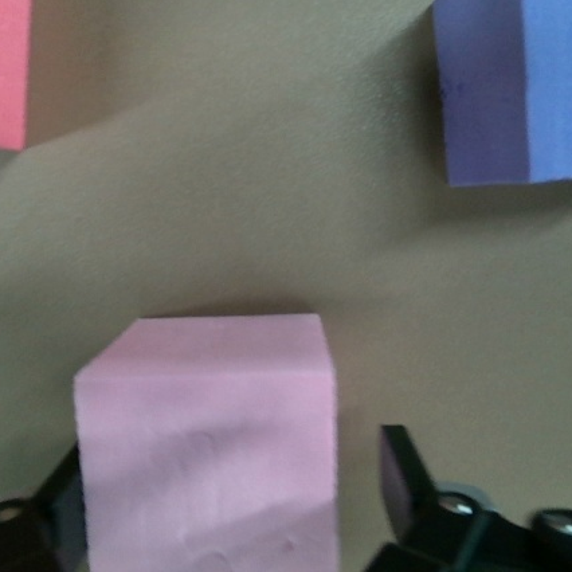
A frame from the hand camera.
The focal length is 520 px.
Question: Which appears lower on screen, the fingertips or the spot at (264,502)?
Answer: the spot at (264,502)

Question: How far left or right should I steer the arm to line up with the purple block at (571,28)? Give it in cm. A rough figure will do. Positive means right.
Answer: 7

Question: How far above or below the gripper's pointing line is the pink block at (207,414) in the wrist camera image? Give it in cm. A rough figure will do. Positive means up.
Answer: 3

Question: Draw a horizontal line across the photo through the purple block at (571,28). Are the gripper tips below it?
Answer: yes

